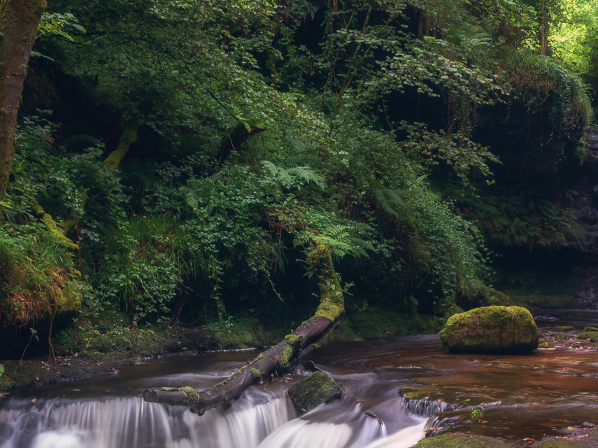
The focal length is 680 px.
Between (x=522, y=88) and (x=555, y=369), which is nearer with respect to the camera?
(x=555, y=369)

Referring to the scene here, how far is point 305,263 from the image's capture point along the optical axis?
44.4ft

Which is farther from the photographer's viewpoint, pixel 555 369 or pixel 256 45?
pixel 256 45

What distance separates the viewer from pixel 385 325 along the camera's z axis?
49.1 feet

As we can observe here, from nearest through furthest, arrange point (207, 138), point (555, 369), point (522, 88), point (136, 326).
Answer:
point (555, 369), point (136, 326), point (207, 138), point (522, 88)

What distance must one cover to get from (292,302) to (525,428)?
25.5ft

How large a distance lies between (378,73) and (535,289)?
8.94 metres

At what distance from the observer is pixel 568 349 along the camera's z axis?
39.2 ft

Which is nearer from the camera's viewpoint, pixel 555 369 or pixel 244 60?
pixel 555 369

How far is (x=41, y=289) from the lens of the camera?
9473 millimetres

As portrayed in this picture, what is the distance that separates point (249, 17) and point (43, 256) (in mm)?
5921

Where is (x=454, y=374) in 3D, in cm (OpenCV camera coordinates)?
(234, 226, 982)

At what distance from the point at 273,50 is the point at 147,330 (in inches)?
261

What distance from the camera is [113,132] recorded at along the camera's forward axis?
14.2 metres

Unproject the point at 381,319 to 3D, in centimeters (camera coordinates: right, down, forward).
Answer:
(190, 211, 1505)

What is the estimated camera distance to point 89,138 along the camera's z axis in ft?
43.9

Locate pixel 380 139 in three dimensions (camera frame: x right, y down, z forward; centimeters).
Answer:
(193, -185, 1540)

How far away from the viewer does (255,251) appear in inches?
509

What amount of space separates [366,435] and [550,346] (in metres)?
6.25

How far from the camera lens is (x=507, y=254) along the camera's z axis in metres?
20.3

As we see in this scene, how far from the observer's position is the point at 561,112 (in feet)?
61.8

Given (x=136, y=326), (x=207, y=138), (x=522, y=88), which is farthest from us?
(x=522, y=88)

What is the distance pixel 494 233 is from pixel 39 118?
11984 millimetres
